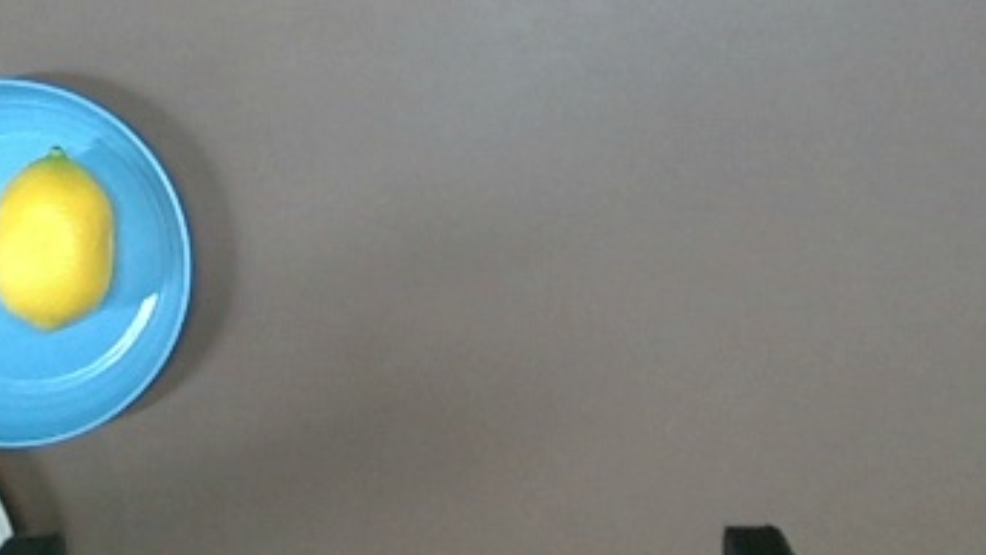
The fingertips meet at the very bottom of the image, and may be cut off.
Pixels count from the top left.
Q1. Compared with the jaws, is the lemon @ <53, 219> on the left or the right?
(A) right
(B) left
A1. B

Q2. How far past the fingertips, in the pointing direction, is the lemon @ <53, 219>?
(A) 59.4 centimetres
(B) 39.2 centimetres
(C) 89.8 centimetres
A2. B

